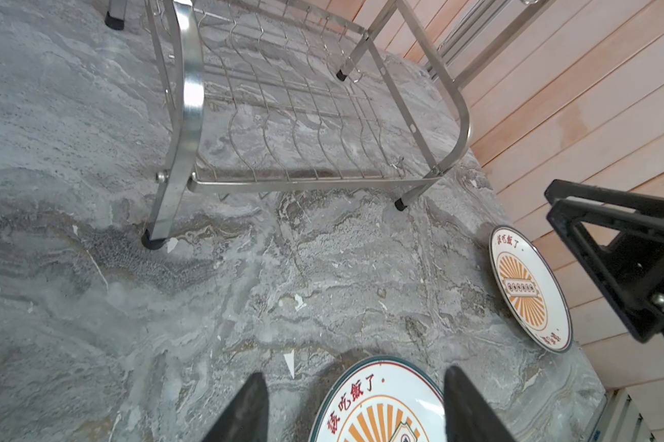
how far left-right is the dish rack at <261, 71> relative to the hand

12 cm left or so.

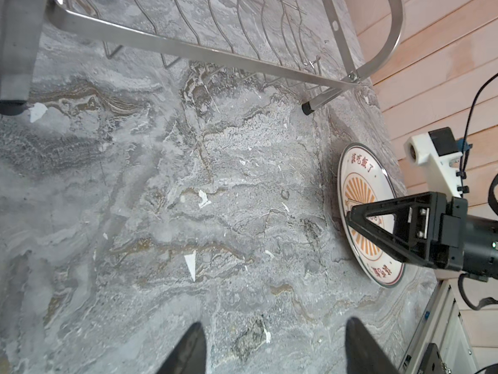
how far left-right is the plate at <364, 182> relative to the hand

14 cm right or so.

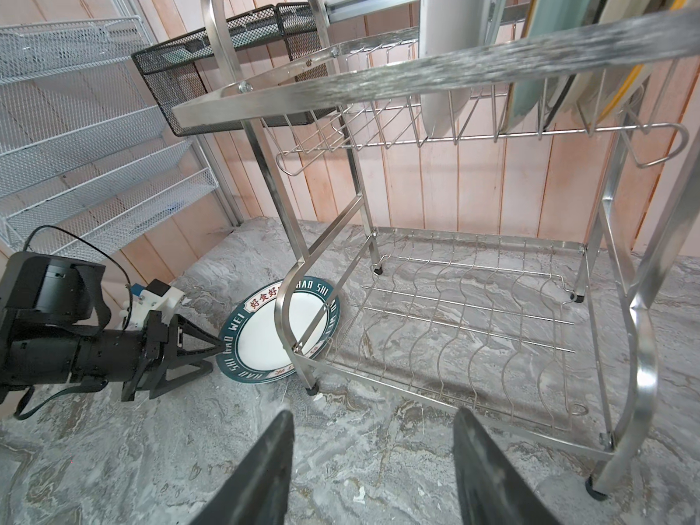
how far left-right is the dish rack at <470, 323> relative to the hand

13 cm right or so.

